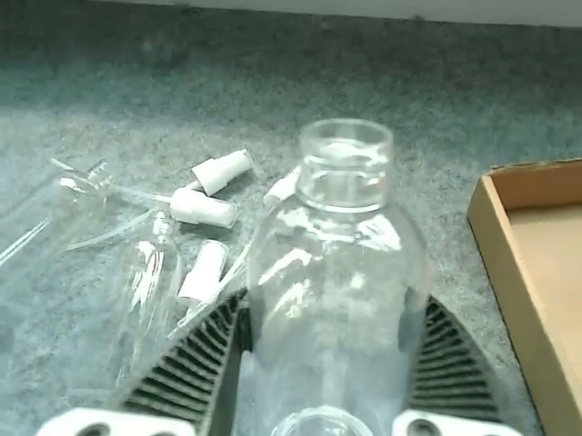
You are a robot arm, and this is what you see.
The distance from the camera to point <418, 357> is 4 inches.
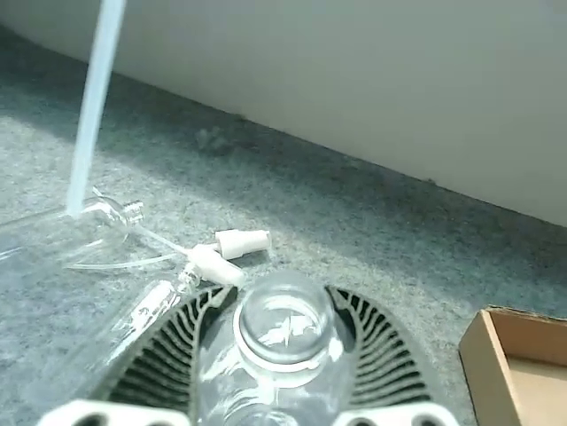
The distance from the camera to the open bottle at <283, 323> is 4 inches.
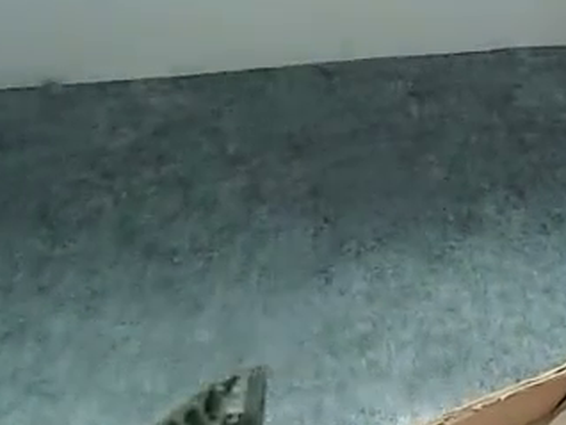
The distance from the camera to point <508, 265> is 13 inches.
